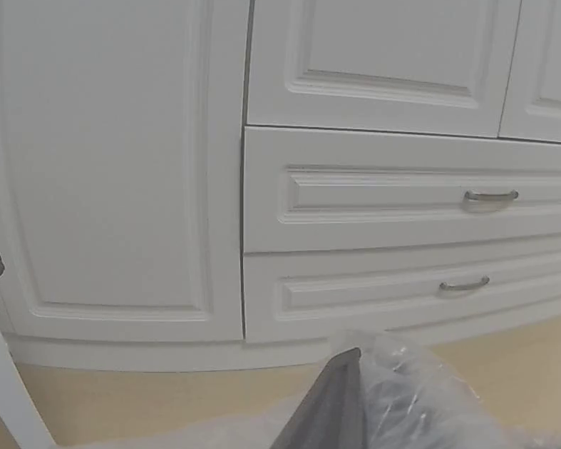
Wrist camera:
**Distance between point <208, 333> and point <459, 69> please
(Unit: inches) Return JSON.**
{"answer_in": 22.6}

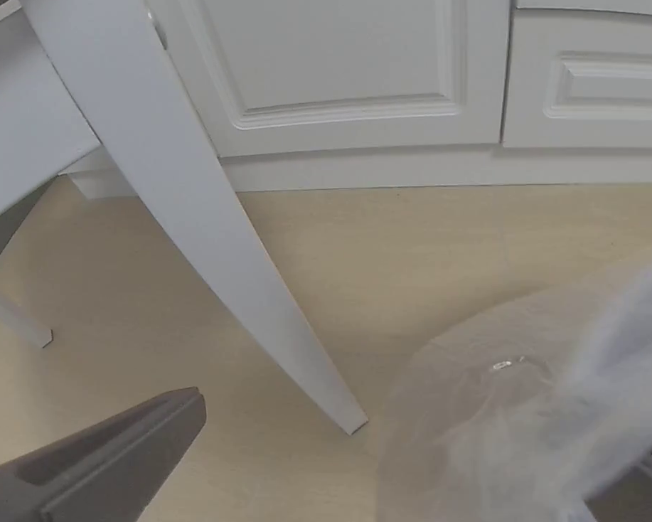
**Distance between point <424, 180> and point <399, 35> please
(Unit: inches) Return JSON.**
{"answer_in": 8.8}

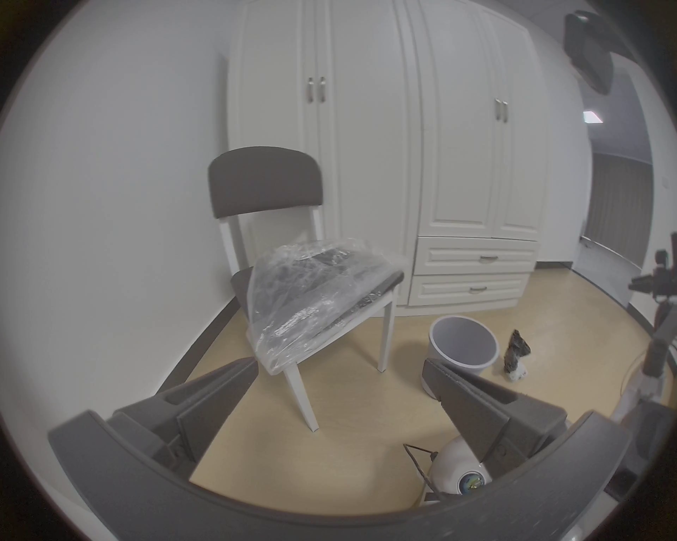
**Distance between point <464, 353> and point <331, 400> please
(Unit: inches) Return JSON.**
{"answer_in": 20.2}

